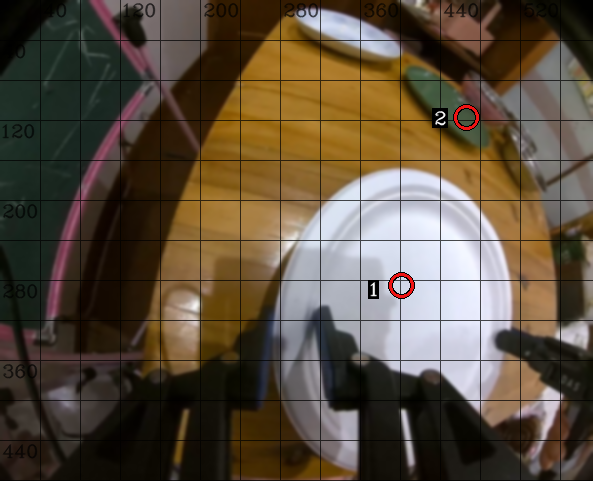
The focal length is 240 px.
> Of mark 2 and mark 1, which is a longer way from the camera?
Mark 2.
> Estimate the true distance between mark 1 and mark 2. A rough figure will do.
35 cm.
